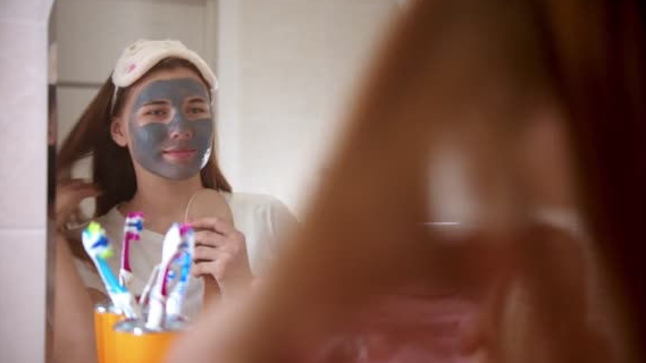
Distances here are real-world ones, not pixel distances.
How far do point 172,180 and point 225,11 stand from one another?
21 cm

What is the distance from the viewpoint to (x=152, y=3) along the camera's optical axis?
2.23ft

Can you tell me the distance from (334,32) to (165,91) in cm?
22

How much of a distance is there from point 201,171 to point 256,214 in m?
0.08

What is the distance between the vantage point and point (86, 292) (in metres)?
0.67

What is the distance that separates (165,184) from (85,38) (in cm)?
19

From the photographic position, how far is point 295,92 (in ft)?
2.33

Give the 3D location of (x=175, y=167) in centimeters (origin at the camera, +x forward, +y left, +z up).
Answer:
(68, 17, 2)

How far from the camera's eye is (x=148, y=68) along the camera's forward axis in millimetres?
673

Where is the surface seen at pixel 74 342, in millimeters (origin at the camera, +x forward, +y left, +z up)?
(679, 295, -191)

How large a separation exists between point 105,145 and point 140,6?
0.17 m

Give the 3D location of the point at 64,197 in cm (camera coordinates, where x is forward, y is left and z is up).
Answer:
(67, 30, -2)

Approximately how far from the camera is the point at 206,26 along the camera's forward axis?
686 millimetres

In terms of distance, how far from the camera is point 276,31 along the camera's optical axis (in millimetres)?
712

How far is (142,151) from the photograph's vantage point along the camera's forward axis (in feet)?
2.19

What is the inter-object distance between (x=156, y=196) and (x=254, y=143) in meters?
0.13

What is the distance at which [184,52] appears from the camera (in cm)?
68

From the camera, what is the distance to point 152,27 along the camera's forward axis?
680 millimetres
